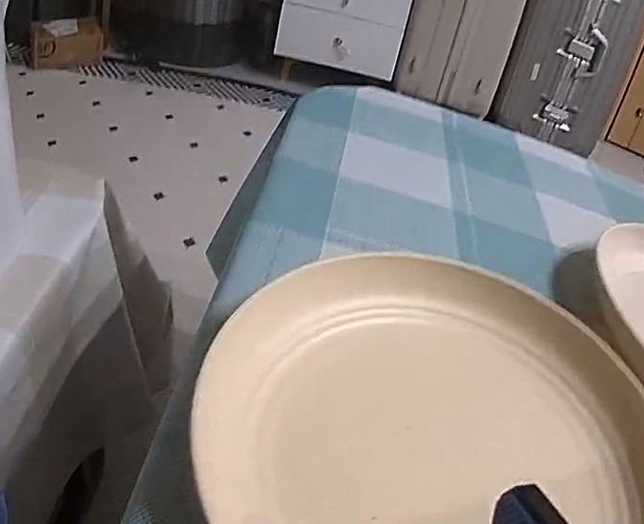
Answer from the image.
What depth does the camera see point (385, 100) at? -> 2.0 ft.
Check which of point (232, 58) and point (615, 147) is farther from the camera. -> Point (615, 147).
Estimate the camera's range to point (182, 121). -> 6.1 ft.
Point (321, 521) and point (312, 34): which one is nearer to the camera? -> Point (321, 521).
